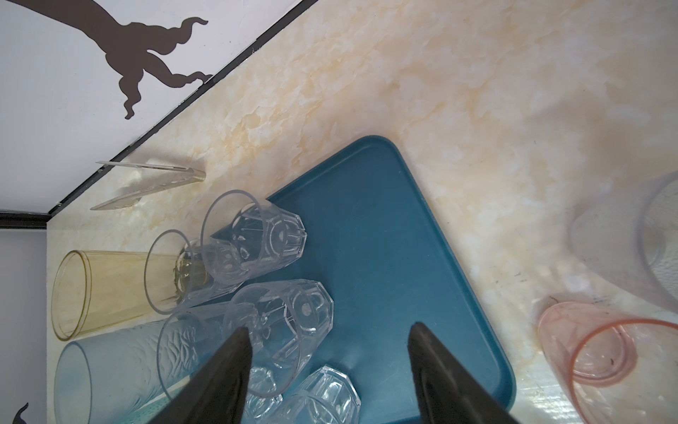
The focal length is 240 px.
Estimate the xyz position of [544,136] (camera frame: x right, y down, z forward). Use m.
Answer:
(0.193, -0.054, 0.213)

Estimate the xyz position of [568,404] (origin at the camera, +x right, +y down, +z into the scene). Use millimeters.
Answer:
(188, 149, 187)

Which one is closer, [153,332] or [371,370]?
[371,370]

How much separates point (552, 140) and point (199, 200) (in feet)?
1.465

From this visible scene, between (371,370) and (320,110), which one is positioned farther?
(320,110)

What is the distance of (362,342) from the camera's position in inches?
9.93

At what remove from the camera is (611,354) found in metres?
0.181

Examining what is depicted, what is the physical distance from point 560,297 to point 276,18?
483 mm

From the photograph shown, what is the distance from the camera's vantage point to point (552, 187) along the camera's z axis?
0.677 ft

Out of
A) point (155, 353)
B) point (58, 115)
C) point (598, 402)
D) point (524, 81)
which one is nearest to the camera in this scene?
point (598, 402)

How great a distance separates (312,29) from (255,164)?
194 millimetres

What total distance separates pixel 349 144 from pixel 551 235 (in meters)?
0.209

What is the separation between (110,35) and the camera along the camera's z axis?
1.136 ft

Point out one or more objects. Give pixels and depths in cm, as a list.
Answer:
- tray [385, 257]: 25.3 cm

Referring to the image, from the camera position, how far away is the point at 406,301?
240 millimetres

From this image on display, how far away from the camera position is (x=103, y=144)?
50.2 cm

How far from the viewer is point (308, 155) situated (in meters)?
0.312

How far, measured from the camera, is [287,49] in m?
0.348
